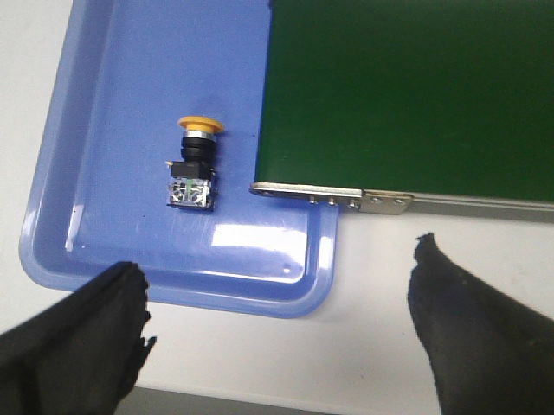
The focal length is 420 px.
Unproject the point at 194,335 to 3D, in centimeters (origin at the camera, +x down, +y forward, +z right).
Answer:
(11.9, 34.5, -6.8)

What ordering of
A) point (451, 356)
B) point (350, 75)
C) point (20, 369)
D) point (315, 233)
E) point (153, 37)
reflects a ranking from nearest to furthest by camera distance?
1. point (20, 369)
2. point (451, 356)
3. point (350, 75)
4. point (315, 233)
5. point (153, 37)

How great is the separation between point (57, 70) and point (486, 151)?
364 millimetres

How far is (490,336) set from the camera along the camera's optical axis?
7.6 cm

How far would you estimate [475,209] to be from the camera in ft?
1.04

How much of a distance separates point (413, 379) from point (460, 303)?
0.27 meters

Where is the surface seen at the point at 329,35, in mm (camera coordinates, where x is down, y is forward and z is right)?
(-115, 323, 39)

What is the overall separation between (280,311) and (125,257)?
0.489 ft

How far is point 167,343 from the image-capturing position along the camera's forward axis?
346 millimetres

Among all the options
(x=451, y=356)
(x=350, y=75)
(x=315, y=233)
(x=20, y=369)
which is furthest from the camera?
(x=315, y=233)

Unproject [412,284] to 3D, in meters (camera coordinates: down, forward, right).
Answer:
(0.025, 0.111, 0.035)

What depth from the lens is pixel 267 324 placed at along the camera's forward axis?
1.114 feet

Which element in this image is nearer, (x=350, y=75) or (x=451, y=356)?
(x=451, y=356)

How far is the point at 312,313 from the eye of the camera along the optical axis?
0.34m

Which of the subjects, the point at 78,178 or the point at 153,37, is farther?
the point at 153,37

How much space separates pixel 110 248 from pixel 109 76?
0.17 m

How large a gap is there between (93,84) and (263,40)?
6.58 inches

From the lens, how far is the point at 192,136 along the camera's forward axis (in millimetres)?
353

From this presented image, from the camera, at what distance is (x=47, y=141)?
1.219 feet

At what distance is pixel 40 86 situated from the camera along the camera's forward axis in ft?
1.37

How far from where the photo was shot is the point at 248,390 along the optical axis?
13.05 inches

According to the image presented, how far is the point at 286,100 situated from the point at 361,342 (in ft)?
0.64

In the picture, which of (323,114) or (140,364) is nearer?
(140,364)
